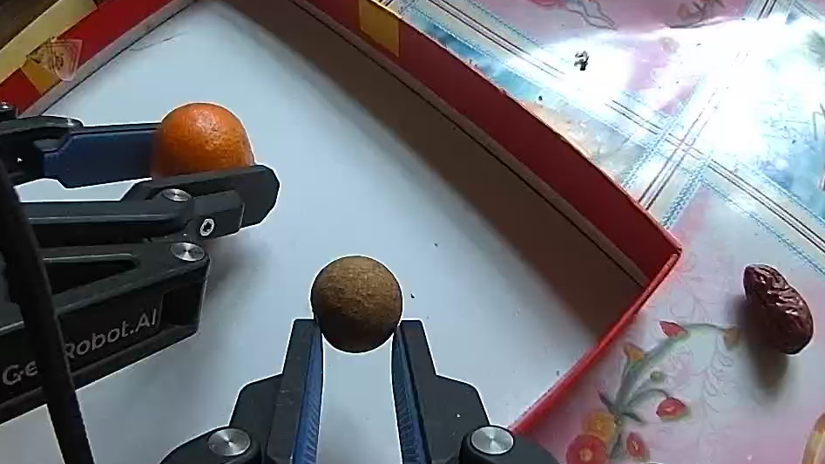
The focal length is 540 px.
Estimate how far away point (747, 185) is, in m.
0.16
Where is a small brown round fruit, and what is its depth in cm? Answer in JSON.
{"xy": [354, 297], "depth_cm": 11.8}
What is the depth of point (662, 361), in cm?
13.7
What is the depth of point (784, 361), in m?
0.12
